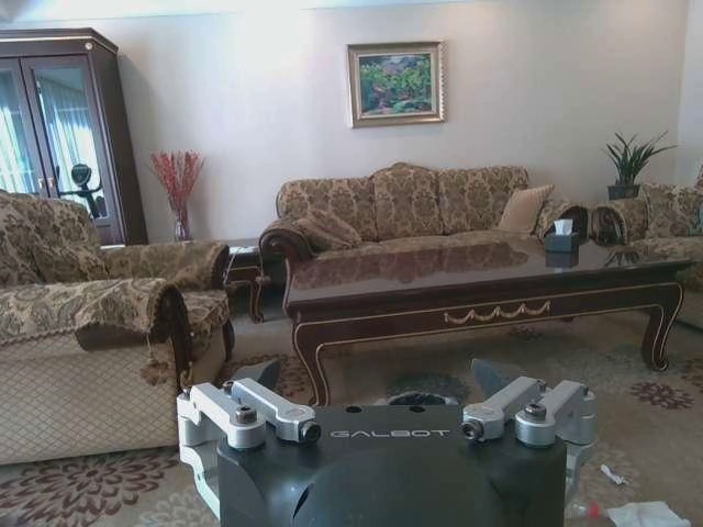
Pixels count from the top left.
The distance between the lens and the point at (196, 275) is 2.2 metres.
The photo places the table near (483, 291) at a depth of 1.7 metres.
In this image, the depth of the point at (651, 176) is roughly 3.8 metres.
